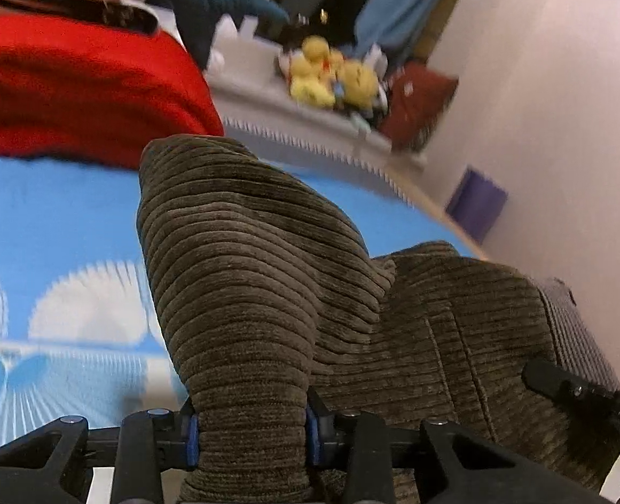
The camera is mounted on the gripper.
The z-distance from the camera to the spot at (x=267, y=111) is 1.3 metres.
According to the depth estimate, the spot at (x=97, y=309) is 0.4 metres from the camera.
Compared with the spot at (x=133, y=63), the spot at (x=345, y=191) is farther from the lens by 0.6 metres.
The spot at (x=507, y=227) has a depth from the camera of 1.5 metres.
